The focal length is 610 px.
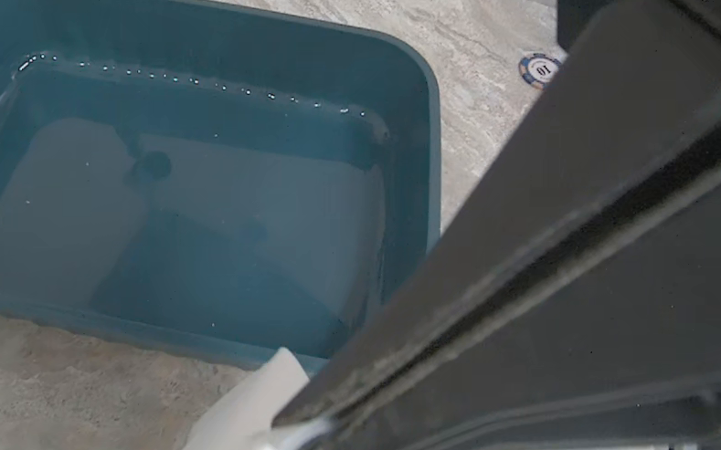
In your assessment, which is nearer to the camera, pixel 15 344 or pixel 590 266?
pixel 590 266

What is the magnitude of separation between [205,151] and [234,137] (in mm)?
26

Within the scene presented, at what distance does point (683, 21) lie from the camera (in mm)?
86

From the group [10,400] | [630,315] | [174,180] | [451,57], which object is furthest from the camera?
[451,57]

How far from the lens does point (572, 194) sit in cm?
8.6

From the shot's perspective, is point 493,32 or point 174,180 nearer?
point 174,180

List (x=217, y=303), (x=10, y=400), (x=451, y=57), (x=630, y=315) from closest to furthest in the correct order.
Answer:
(x=630, y=315)
(x=10, y=400)
(x=217, y=303)
(x=451, y=57)

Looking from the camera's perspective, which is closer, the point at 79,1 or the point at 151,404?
the point at 151,404

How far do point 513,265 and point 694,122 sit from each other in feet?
0.087

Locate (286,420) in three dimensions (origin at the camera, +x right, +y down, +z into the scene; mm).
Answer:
(-12, 28, 96)

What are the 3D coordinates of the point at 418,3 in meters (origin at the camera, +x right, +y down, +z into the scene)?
(0.048, -0.194, 0.579)

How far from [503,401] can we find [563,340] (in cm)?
1.1

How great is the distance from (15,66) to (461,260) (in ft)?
1.521

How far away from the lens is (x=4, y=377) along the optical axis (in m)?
0.344

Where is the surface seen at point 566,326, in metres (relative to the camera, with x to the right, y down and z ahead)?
(0.024, 0.012, 0.084)

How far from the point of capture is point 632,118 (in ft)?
0.281

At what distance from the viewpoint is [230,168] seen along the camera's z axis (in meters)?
0.451

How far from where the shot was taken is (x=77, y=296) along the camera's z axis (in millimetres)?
378

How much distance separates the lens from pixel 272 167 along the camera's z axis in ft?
1.505

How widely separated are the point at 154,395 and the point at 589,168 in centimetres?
33.4

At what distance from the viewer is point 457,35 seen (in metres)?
0.568

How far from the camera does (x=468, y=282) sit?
0.295 feet
